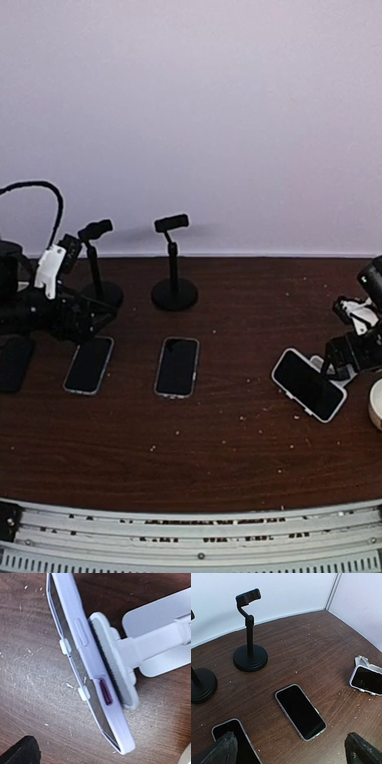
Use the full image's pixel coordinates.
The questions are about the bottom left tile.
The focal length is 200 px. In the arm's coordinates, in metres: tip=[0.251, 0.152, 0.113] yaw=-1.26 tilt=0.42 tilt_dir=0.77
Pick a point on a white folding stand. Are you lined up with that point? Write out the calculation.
White folding stand: pixel (185, 636)
Spot straight below the gripper: (124, 724)
Gap right in the picture ≈ 0.041 m
Gap up in the picture ≈ 0.057 m
Picture right, in the arm's axes = (cos(yaw), sin(yaw)) = (cos(-1.26), sin(-1.26)) = (0.306, -0.952)
Picture up, in the arm's axes = (-sin(yaw), cos(yaw)) = (0.952, 0.306)
Move = gap right × picture right + gap up × picture up = 0.041 × (0.306, -0.952) + 0.057 × (0.952, 0.306) = (0.067, -0.022) m
Goal = tip + move = (0.251, 0.152) + (0.067, -0.022) = (0.318, 0.130) m
Distance to move = √(0.067² + (-0.022)²) = 0.071 m
Lined up (within 0.02 m)? 0.071 ≥ 0.02, so no
